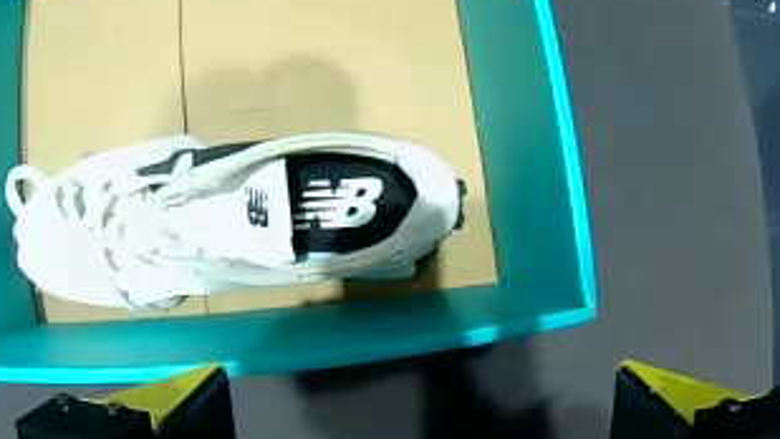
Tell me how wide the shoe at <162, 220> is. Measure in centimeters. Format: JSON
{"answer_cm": 7.5}
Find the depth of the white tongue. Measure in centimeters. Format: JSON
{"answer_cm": 26.2}
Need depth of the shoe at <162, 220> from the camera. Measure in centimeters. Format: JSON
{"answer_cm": 26.5}
